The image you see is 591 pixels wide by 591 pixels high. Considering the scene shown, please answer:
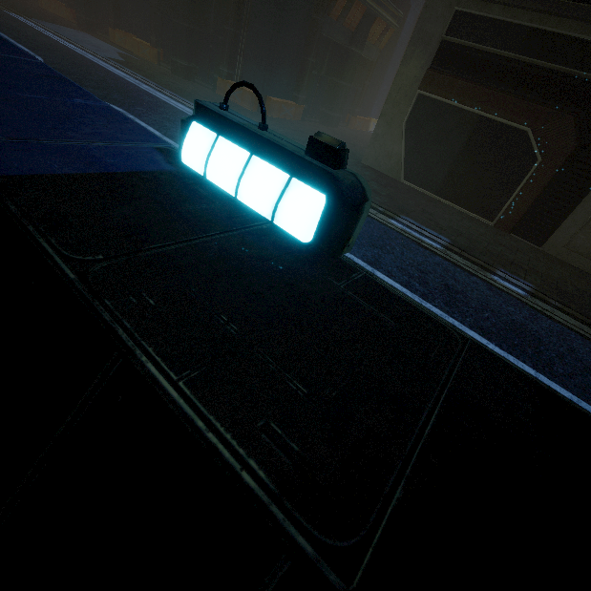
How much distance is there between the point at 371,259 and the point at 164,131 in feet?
25.0

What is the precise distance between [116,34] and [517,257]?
2852 centimetres

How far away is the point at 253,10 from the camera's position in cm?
1506

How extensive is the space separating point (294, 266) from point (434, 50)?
14260 mm

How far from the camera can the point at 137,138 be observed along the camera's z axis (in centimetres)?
222

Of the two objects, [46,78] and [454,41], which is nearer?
[46,78]

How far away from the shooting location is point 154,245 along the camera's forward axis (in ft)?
4.20

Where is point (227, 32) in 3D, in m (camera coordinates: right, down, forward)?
(-3.53, -13.66, 15.84)

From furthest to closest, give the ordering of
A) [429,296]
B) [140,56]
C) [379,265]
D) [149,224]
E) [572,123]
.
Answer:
[140,56], [572,123], [379,265], [429,296], [149,224]

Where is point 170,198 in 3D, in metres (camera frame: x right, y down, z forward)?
(-0.68, -0.53, 1.66)

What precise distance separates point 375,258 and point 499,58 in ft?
31.6

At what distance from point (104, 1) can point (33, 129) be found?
30.6 m

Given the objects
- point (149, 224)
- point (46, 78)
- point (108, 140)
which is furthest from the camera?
point (46, 78)

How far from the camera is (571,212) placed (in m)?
10.5

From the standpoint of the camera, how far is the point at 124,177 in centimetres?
169

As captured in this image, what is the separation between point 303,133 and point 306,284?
1676cm

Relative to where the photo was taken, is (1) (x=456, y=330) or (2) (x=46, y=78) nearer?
(1) (x=456, y=330)

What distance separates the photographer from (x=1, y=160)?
1451mm

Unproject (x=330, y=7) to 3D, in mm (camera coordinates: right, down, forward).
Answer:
(1781, -14639, 15451)

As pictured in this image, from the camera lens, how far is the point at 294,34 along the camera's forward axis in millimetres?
15580

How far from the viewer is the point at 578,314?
7.45 m

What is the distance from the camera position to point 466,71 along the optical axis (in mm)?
10969

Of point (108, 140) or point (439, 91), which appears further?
point (439, 91)
